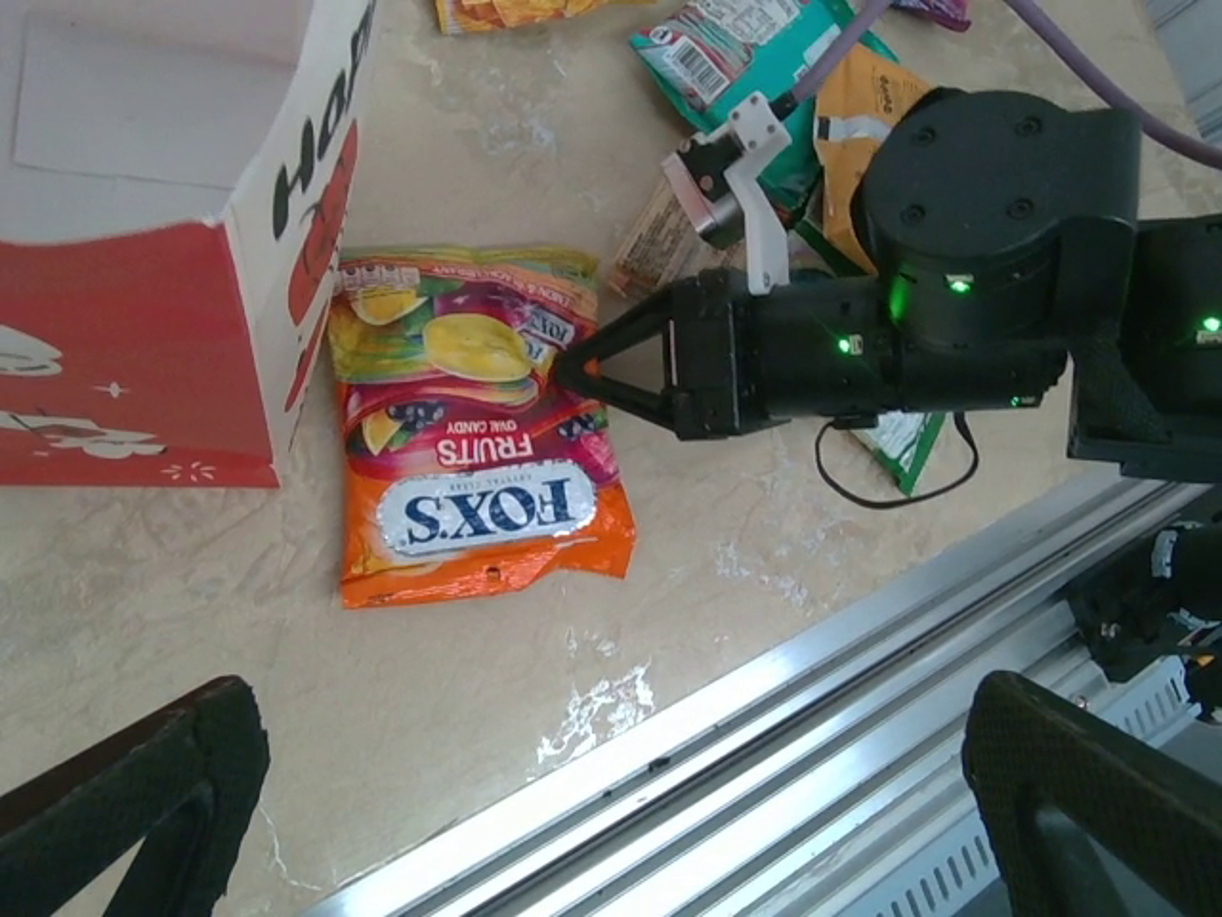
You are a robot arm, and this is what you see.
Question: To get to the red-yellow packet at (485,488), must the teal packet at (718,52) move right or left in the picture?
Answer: Left.

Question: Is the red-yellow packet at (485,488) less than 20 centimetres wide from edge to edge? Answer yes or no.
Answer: Yes.

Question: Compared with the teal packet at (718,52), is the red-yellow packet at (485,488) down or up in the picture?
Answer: Down.

